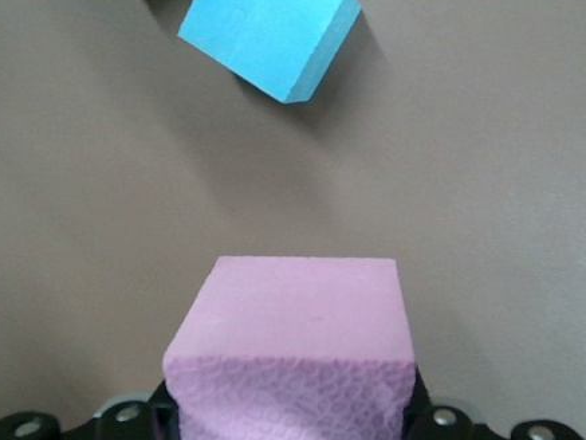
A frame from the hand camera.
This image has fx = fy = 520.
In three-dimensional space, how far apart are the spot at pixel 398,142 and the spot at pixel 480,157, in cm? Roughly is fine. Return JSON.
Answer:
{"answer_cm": 5}
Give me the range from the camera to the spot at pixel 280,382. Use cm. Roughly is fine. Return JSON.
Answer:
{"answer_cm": 13}
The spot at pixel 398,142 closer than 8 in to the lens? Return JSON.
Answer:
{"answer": false}
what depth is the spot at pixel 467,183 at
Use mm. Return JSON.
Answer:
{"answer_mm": 286}
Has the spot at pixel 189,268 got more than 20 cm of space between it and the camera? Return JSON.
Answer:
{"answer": true}
